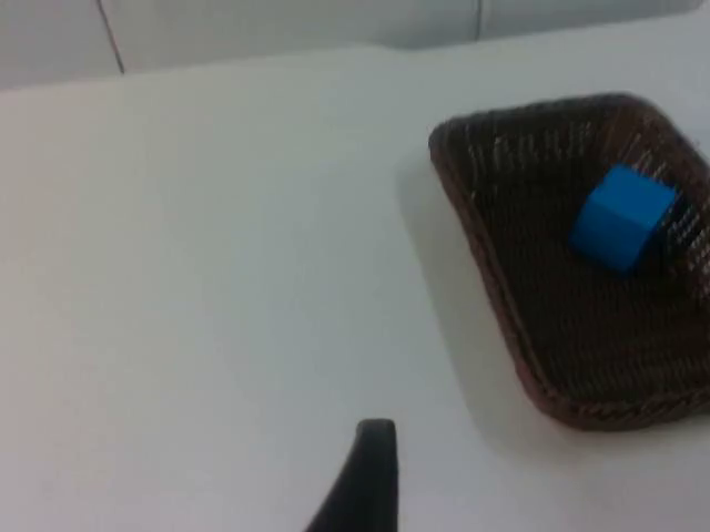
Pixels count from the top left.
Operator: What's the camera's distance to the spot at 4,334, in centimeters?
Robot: 49.8 centimeters
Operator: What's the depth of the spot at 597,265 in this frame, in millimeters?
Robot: 522 millimeters
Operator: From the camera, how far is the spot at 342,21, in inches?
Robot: 29.2 inches
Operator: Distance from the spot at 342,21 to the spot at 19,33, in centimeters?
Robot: 32.4 centimeters
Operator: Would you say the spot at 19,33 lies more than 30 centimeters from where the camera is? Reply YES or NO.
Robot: YES
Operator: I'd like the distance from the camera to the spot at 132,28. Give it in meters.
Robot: 0.693 meters
